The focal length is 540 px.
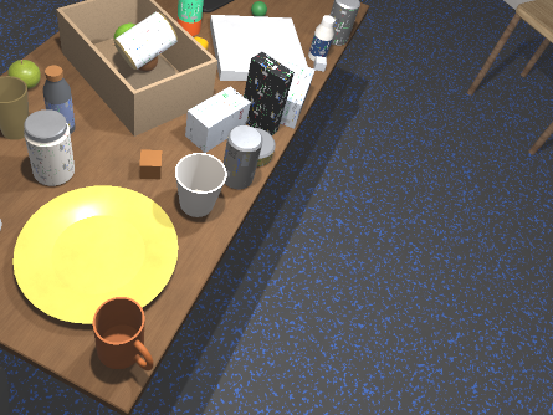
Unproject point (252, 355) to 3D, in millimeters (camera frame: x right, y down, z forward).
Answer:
(-67, 409, 1559)

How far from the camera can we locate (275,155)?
45.15 inches

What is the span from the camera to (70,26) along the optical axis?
1093 millimetres

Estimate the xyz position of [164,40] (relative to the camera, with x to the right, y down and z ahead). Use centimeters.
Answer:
(-22.7, -33.9, 107.0)

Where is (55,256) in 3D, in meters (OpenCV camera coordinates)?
(-0.371, 0.081, 0.920)

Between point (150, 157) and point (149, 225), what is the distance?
5.45 inches

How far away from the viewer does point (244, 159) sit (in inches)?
39.33

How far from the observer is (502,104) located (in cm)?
243.6

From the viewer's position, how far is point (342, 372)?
1584mm

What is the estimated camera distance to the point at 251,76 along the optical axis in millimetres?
1082

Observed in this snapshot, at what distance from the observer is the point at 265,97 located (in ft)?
3.591

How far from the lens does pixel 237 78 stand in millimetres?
1254

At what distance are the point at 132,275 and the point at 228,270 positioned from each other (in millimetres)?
777

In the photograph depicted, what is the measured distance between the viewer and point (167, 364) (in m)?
1.500
